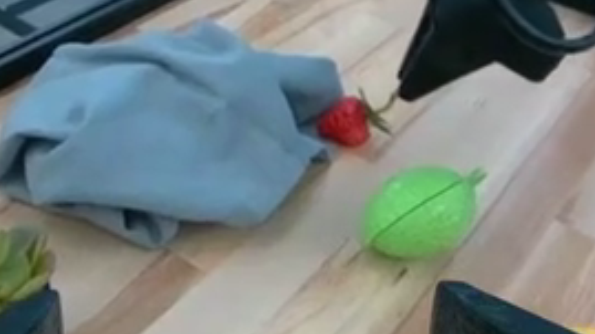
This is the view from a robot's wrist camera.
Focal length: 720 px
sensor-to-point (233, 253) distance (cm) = 41
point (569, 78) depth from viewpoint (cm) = 61
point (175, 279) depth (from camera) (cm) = 39
